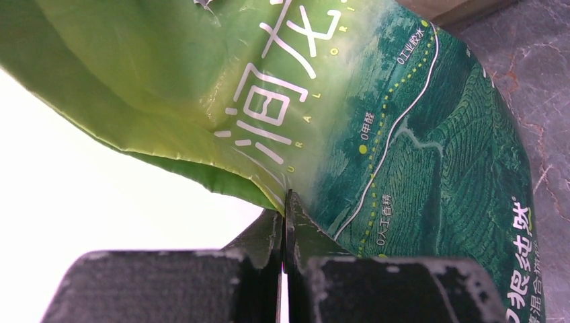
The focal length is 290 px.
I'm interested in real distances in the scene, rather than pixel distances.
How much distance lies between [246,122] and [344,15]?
3.03 inches

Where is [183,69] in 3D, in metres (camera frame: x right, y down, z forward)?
(-0.049, -0.042, 0.133)

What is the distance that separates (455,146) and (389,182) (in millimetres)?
46

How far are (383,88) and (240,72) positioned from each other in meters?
0.074

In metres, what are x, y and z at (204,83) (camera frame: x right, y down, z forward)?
(-0.040, -0.037, 0.136)

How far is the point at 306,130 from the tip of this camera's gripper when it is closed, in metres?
0.036

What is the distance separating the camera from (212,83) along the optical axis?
0.138m

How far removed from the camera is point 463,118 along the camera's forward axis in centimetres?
16.4

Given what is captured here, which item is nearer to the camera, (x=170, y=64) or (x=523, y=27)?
(x=170, y=64)

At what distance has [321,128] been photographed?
0.487 feet

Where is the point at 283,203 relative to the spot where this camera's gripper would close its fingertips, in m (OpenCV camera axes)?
(-0.001, -0.001, -0.022)

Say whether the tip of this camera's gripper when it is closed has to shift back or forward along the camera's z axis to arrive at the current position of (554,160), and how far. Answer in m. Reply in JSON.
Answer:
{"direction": "forward", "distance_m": 0.078}

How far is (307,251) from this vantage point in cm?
7.8

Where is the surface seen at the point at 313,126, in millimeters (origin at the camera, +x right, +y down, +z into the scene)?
(12, -18, 148)

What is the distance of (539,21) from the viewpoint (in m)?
0.222

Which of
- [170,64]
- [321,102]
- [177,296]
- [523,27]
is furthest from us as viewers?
[523,27]

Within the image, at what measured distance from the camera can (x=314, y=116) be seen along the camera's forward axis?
5.85 inches

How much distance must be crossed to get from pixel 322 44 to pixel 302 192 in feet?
0.254

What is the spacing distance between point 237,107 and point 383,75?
7.7cm

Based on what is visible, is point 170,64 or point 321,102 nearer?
point 170,64

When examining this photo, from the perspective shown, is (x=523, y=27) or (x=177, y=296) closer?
(x=177, y=296)

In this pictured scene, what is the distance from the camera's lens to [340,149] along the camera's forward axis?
0.487 ft

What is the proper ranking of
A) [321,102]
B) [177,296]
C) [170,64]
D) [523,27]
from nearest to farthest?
[177,296] → [170,64] → [321,102] → [523,27]

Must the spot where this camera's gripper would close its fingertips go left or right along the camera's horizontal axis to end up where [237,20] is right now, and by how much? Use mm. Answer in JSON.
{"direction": "left", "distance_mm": 25}

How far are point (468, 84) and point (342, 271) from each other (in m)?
0.177

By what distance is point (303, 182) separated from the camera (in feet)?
0.476

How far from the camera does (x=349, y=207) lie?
0.468 ft
